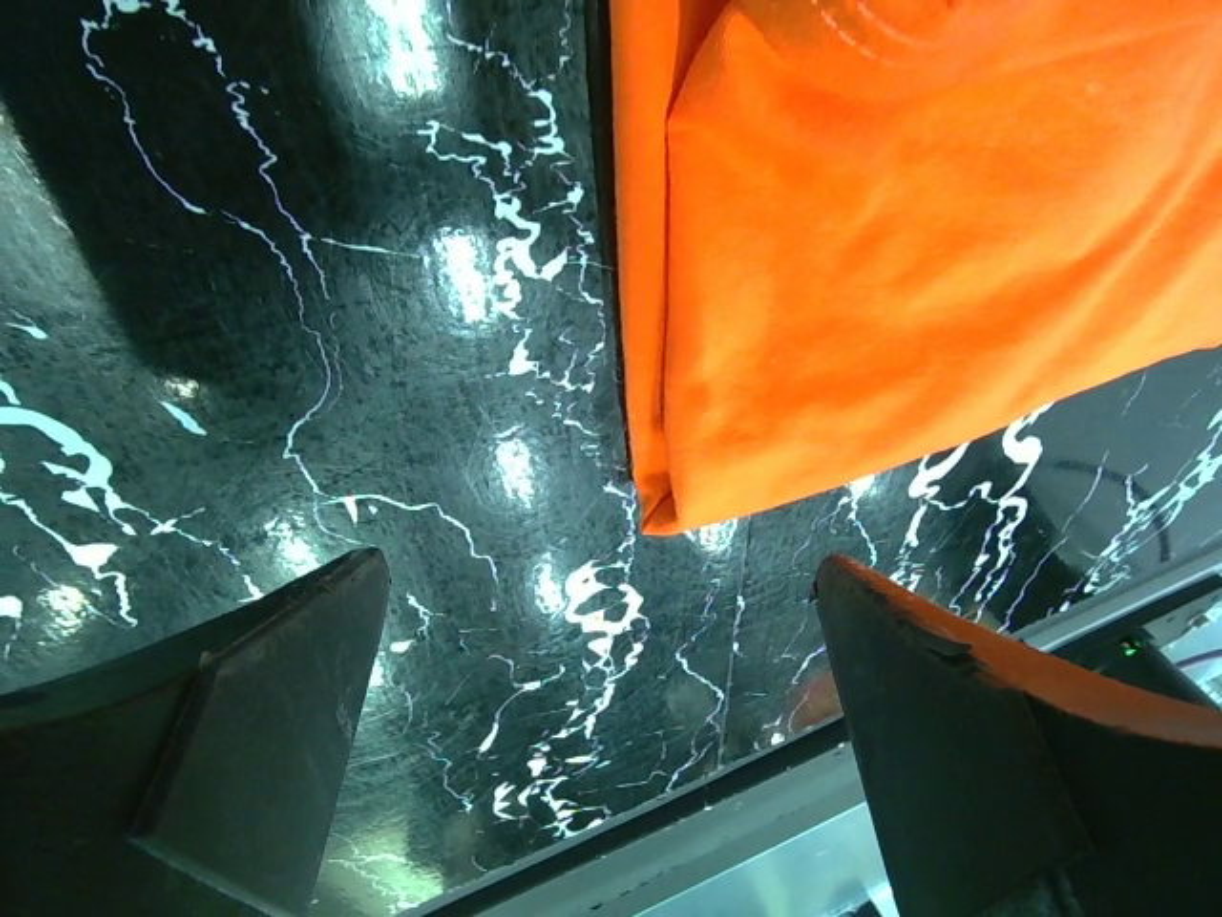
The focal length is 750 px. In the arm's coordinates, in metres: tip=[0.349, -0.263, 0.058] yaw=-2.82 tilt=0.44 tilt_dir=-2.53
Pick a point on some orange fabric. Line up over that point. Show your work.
Orange fabric: at (913, 220)
Going straight down, the gripper lands at: (531, 432)
Error right in the image ~ 0.087 m
Error up in the image ~ 0.045 m
Image right, in the arm's axes = (cos(yaw), sin(yaw)) = (cos(-2.82), sin(-2.82)) = (-0.949, -0.316)
Image up, in the arm's axes = (-sin(yaw), cos(yaw)) = (0.316, -0.949)
Move = error right * image right + error up * image up = 0.087 * (-0.949, -0.316) + 0.045 * (0.316, -0.949) = (-0.068, -0.070) m
Goal = tip + move = (0.349, -0.263) + (-0.068, -0.070) = (0.281, -0.333) m
Length of the move = sqrt((-0.068)**2 + (-0.070)**2) = 0.098 m
Lined up before the move (within 0.02 m)? 0.098 >= 0.02, so no
